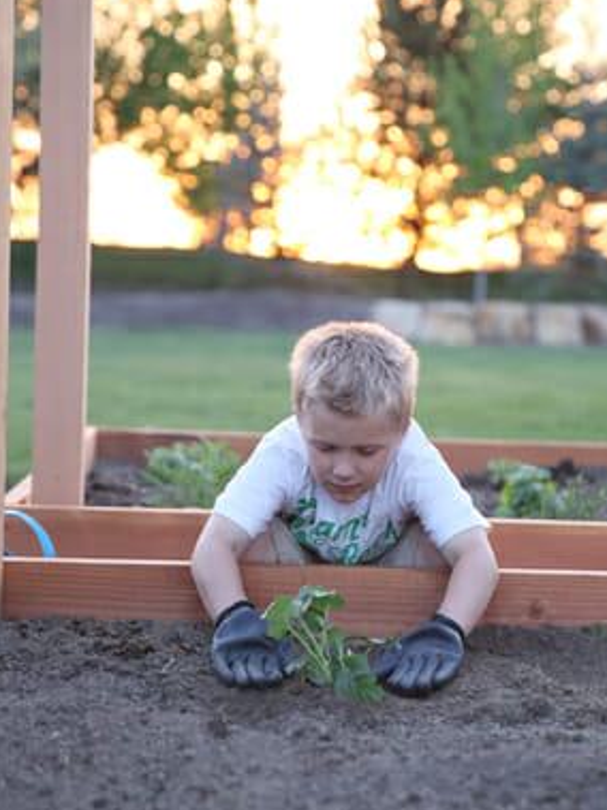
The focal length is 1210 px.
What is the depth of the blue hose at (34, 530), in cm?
333.4
